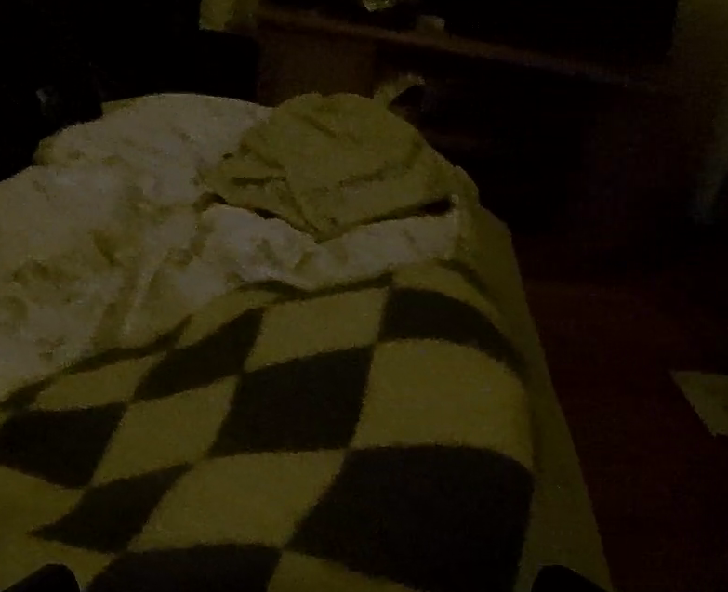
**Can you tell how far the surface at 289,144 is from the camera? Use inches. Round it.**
33

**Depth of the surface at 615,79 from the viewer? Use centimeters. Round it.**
164

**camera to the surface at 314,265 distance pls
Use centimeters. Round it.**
66

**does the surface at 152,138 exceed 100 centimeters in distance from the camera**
no

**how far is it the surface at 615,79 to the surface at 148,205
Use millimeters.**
1347

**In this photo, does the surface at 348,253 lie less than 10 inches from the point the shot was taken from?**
no

